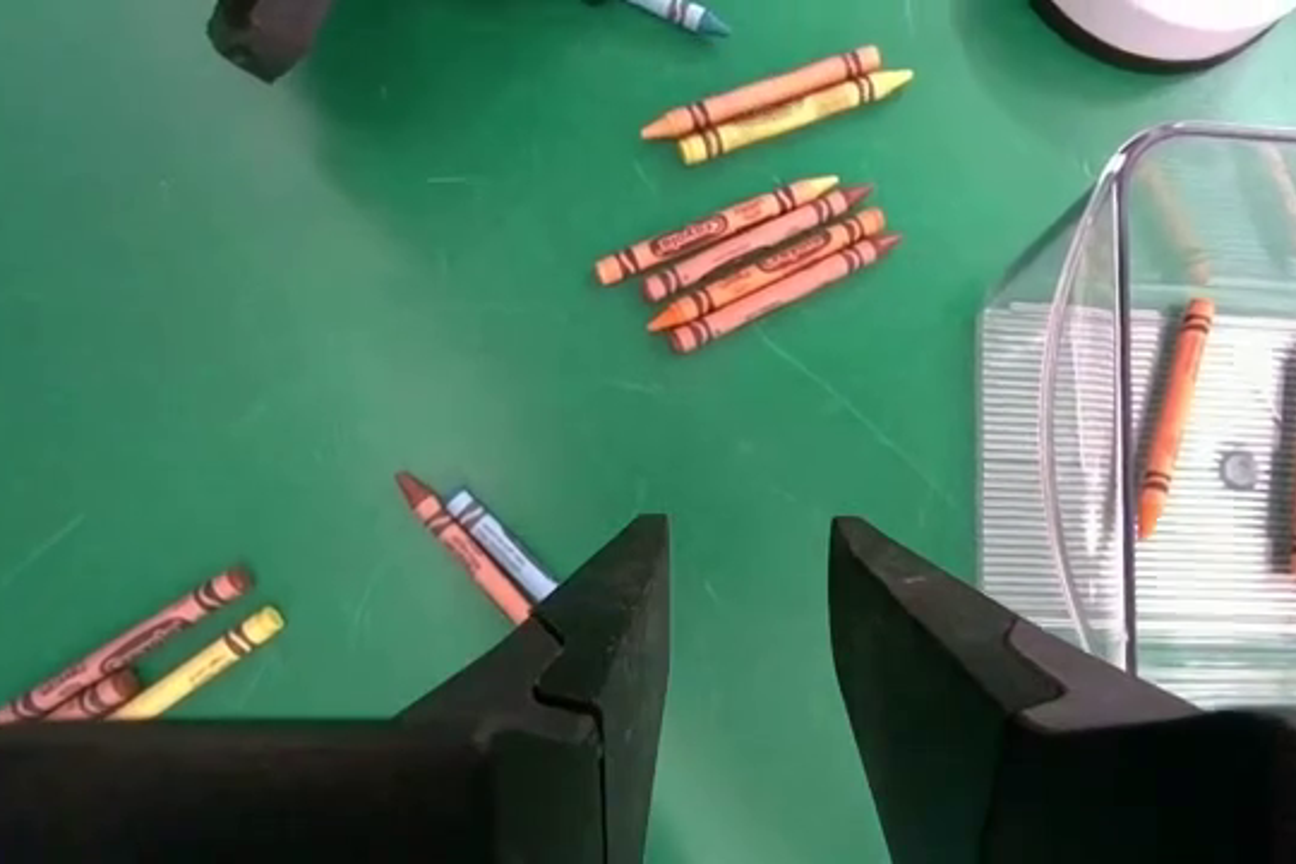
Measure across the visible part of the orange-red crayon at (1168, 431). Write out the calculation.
Real size ~ 9.3 cm
Endpoints: (1143, 539), (1201, 299)
Size in pixels = sqrt((1201 - 1143)**2 + (539 - 299)**2) = 247 px
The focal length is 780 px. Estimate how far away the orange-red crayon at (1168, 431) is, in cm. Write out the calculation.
Depth = focal length * real size / size in pixels = 780 * 9.3 / 247 = 29.4 cm
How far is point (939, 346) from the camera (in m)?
0.282
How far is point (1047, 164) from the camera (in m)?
0.293
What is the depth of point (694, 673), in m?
0.262
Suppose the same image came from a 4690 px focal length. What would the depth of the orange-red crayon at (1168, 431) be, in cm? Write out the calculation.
Depth = focal length * real size / size in pixels = 4690 * 9.3 / 247 = 176.6 cm
